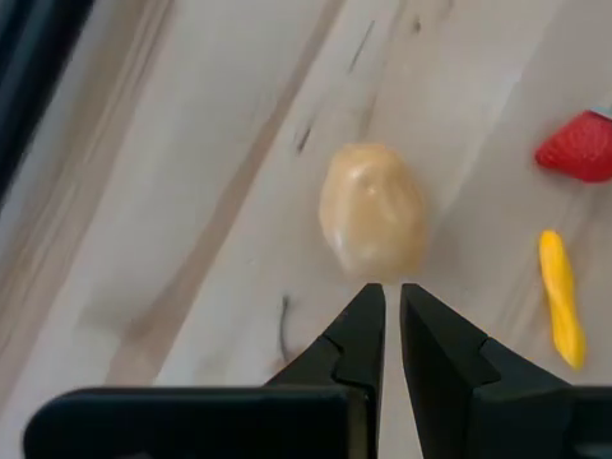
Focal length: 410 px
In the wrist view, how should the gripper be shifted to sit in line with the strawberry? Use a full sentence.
The sideways and vertical offset from the gripper's axis to the strawberry is 8.5 cm right and 3.1 cm up.

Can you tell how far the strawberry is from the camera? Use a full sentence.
Relative to the camera, the strawberry sits at a depth of 17.7 cm.

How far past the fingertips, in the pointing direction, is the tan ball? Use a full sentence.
The along-axis distance from the fingertips to the tan ball works out to 8.5 cm.

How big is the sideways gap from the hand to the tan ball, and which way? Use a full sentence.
The left-right offset of the tan ball with respect to the end effector is 0.5 cm left.

